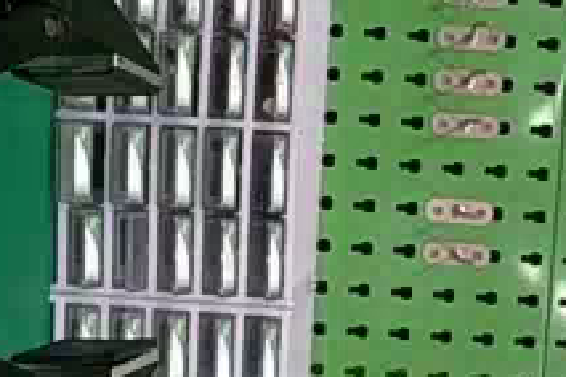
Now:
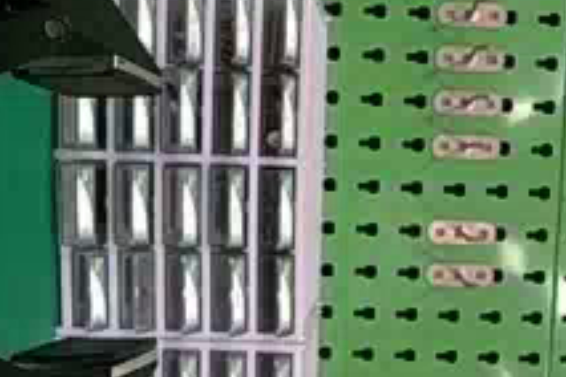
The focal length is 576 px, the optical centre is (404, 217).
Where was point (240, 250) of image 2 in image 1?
[232, 213]
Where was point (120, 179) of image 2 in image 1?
[118, 139]
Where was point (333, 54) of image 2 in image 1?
[335, 31]
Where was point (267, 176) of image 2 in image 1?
[261, 142]
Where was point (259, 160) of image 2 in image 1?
[253, 125]
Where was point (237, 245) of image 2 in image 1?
[230, 208]
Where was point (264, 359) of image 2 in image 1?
[253, 323]
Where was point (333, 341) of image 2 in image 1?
[327, 316]
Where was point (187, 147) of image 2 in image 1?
[183, 109]
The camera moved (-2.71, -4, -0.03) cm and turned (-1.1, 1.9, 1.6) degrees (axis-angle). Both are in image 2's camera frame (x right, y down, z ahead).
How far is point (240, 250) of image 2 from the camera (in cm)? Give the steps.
Match in image 1: (232, 213)
Lens distortion: small
Corrected for the turn = (232, 213) rotated by (1.1, -1.9, -1.6) degrees = (211, 207)
Disparity in y = 207 - 250 = -43 px
Pixels from centre = 207 - 217 = -10 px
Depth = (focal length × move down - pixels from centre × move ahead) / disparity = (576 × (-4) - (-10) × (-0.03)) / (-43) = (-2304 - 0.3) / (-43) = -2304.3 / (-43) = 53.6 cm
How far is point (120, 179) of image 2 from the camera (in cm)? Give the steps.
Match in image 1: (118, 139)
Lens distortion: small
Corrected for the turn = (118, 139) rotated by (1.1, -1.9, -1.6) degrees = (91, 135)
Disparity in y = 135 - 179 = -44 px
Pixels from centre = 135 - 217 = -82 px
Depth = (focal length × move down - pixels from centre × move ahead) / disparity = (576 × (-4) - (-82) × (-0.03)) / (-44) = (-2304 - 2.46) / (-44) = -2306.46 / (-44) = 52.4 cm
